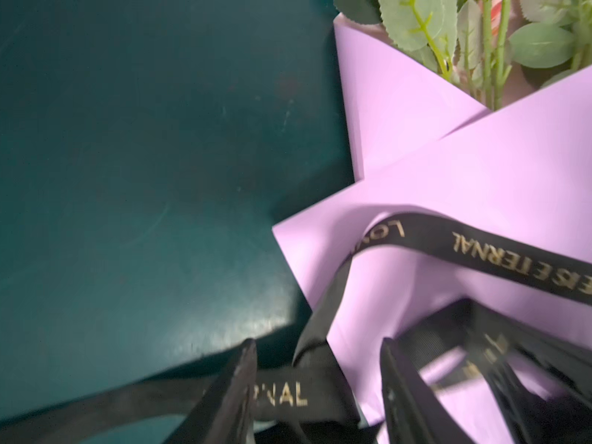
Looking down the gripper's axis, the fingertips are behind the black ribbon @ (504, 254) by 68 millimeters.
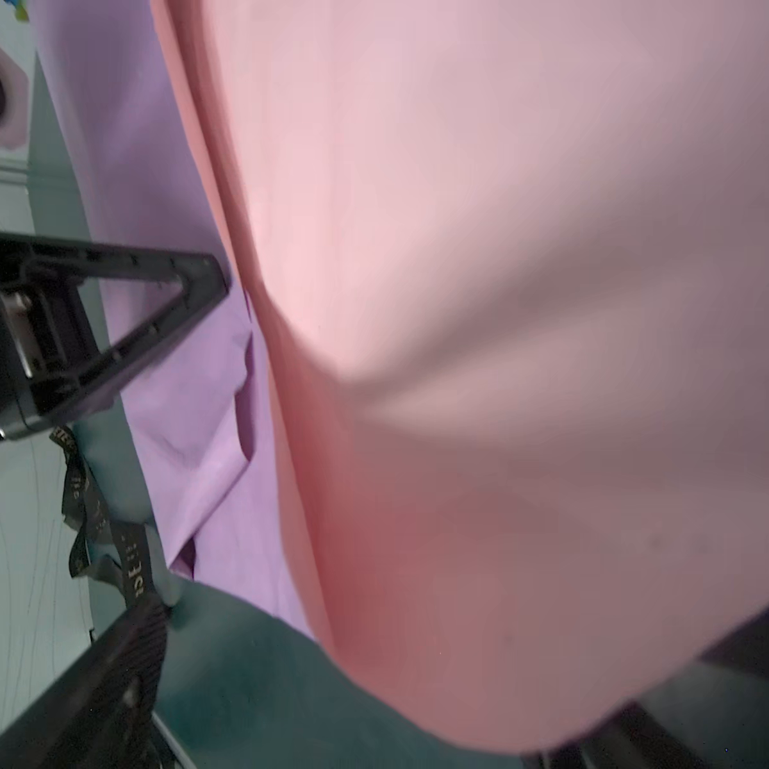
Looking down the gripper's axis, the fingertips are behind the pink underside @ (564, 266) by 13 millimeters.
